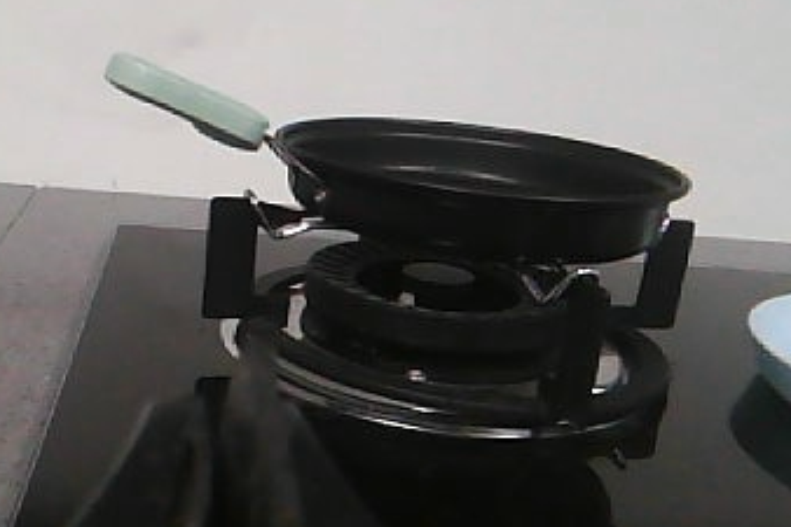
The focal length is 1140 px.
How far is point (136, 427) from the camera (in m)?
0.368
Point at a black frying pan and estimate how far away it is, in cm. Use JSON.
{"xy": [602, 207], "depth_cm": 39.5}
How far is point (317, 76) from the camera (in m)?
0.737
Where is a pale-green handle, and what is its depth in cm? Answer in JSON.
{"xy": [218, 118], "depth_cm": 40.7}
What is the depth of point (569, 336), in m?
0.394
